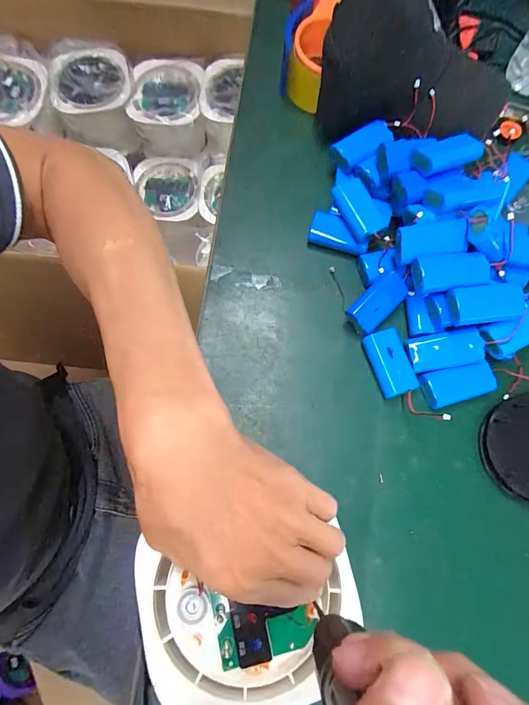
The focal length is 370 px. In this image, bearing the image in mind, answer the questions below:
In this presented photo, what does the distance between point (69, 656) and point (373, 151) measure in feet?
2.298

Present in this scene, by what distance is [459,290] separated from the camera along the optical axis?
36.3 centimetres

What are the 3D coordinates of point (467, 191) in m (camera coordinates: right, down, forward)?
(0.202, -0.158, 0.384)

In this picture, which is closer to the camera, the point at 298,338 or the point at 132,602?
the point at 298,338

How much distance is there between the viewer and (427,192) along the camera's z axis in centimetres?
38.5

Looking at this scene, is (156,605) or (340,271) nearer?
(156,605)

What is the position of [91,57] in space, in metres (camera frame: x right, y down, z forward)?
(-0.276, -0.465, 0.619)

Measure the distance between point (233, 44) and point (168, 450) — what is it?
2.533 ft

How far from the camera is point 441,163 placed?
391 mm

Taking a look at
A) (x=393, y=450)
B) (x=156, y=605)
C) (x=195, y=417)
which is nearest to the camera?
(x=195, y=417)

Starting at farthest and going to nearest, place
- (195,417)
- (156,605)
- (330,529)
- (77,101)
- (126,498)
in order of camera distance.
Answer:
(77,101) → (126,498) → (156,605) → (330,529) → (195,417)

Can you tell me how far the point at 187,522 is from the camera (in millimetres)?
169

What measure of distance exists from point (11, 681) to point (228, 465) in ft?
3.333

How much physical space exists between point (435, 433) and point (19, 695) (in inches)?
41.02

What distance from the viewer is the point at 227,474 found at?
17.6 cm

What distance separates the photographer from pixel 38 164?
0.230 metres

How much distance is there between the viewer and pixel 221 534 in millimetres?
172

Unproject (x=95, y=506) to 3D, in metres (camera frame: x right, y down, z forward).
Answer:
(-0.226, 0.207, 0.471)

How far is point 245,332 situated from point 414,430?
198mm

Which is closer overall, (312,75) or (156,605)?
(156,605)

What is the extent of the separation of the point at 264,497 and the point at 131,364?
97mm

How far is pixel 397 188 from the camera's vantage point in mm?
407

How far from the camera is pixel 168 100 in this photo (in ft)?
2.088
